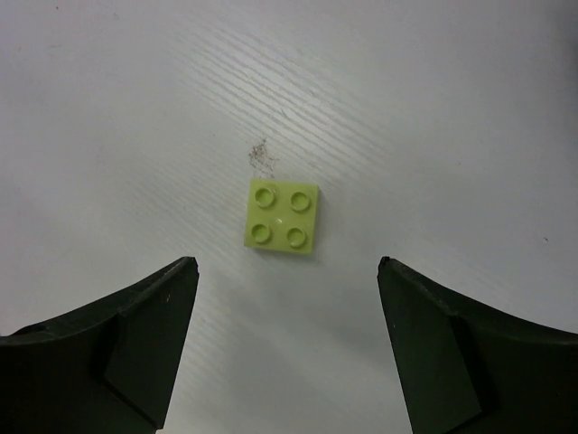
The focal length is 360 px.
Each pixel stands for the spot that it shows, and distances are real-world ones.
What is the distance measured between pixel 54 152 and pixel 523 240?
24.4 cm

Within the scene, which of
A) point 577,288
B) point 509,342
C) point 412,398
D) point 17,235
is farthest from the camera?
point 17,235

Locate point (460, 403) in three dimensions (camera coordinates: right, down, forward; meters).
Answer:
(0.038, 0.041, 0.077)

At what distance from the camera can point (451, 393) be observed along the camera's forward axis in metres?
0.081

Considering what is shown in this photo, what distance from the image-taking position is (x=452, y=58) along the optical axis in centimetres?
16.9

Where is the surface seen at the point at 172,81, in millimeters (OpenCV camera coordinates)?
(-59, -70, 185)

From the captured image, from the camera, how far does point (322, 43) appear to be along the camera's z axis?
17.6 centimetres

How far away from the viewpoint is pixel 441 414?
8.7cm

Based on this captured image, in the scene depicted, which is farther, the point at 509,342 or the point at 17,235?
the point at 17,235

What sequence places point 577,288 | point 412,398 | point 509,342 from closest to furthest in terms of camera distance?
point 509,342
point 412,398
point 577,288

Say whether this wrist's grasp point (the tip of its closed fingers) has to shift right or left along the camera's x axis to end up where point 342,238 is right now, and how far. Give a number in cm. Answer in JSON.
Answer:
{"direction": "right", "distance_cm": 2.8}

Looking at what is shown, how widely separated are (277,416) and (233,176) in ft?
0.406

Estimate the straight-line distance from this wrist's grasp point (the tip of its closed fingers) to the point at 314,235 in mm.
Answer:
33

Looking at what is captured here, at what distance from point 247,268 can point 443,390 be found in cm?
11.3

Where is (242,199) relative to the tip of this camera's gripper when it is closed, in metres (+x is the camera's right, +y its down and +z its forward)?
(-0.022, -0.029, 0.032)

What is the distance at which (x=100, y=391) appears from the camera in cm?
7.6

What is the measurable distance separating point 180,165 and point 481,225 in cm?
15.2

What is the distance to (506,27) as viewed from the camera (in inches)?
6.56

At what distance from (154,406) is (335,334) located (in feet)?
0.312

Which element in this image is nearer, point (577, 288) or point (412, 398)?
point (412, 398)

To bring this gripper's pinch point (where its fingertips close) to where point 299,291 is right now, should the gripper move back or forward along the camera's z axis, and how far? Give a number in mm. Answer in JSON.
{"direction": "forward", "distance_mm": 29}

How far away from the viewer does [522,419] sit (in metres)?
0.061

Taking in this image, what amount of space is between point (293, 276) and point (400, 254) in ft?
0.174

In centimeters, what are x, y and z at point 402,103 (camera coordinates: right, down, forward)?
(5.7, -5.4, 17.2)

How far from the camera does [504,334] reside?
67mm

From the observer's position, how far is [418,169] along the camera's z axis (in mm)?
171

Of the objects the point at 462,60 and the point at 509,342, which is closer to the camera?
the point at 509,342
